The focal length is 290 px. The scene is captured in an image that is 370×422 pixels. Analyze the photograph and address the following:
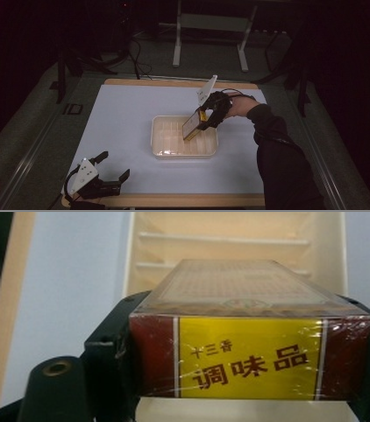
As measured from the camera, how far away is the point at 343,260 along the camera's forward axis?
15.9 centimetres

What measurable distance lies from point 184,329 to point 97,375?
25mm

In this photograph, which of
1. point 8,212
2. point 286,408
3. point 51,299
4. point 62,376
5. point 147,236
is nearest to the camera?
point 62,376

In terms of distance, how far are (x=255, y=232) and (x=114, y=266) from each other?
134 millimetres

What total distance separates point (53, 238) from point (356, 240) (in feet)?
0.95

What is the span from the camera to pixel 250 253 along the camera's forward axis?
0.682ft

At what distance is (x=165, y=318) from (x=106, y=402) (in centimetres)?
2.7

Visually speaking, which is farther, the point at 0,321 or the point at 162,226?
the point at 0,321

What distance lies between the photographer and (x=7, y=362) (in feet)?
0.89

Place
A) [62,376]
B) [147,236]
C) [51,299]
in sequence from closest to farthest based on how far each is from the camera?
1. [62,376]
2. [147,236]
3. [51,299]

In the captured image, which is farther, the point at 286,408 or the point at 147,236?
the point at 286,408

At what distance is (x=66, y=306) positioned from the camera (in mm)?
270

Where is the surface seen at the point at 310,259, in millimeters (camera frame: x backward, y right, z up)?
(-193, 89, 40)

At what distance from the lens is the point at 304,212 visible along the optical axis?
19.8 centimetres

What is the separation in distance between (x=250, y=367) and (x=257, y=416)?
0.19 m

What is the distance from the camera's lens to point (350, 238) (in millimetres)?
253

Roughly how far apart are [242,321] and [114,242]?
0.748ft

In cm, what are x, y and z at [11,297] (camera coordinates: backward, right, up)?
(-28.0, -16.2, 1.8)

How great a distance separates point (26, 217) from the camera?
28.7 centimetres

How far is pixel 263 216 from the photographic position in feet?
0.67

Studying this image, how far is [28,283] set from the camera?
275 mm

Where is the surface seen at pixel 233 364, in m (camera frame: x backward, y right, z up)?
(-0.075, 0.013, -0.013)

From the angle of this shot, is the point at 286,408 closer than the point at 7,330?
Yes
